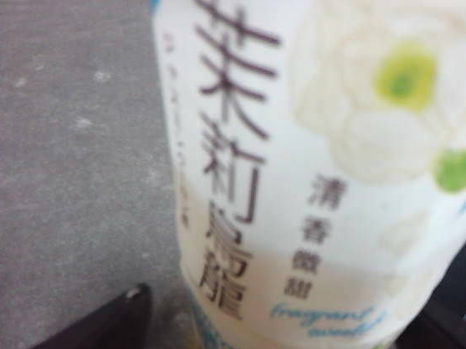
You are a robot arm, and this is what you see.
Question: Shift needed to aim at the bottle at [330, 209], excluding any forward motion? Reply in plain English.
Answer: Needs 0.7 centimeters right and 5.2 centimeters up to point at the bottle at [330, 209].

